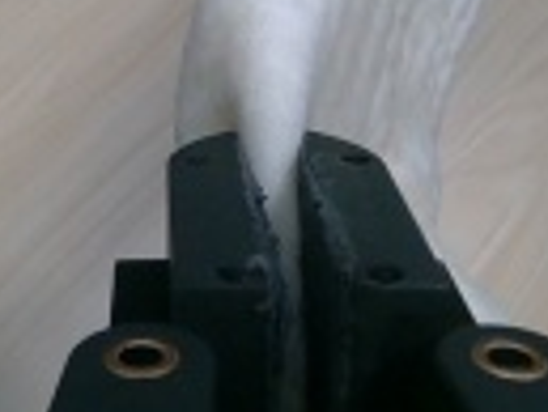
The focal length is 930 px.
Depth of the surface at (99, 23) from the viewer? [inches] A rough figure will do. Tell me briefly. In camera coordinates, the surface at (99, 23) has a depth of 17 in.
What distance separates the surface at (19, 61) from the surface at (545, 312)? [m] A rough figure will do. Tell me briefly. The distance separating the surface at (19, 61) and the surface at (545, 312) is roughly 0.25 m.
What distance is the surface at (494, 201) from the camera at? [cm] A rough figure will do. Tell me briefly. The surface at (494, 201) has a depth from the camera of 38 cm.
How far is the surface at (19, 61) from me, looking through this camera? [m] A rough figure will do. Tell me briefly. From the lens, the surface at (19, 61) is about 0.42 m away.
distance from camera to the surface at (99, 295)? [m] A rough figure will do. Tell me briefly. From the viewpoint of this photo, the surface at (99, 295) is 0.35 m away.
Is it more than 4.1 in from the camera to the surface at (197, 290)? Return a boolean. false
